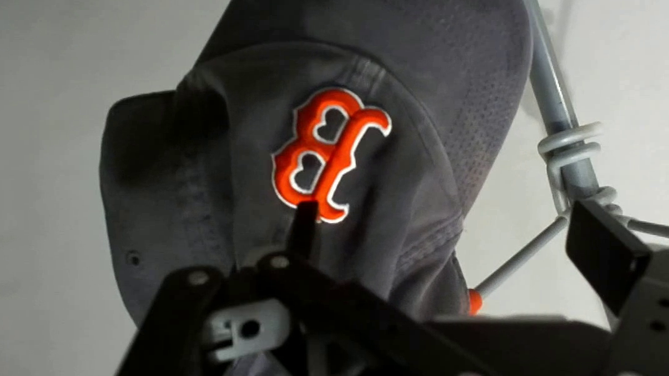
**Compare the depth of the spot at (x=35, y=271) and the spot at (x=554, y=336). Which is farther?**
the spot at (x=35, y=271)

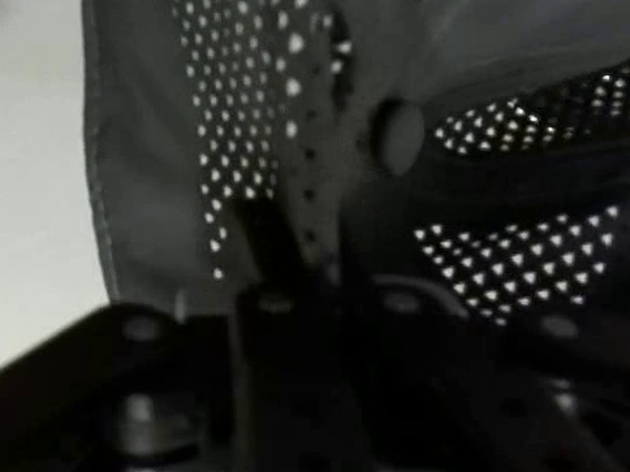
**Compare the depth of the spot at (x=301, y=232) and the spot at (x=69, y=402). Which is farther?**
the spot at (x=301, y=232)

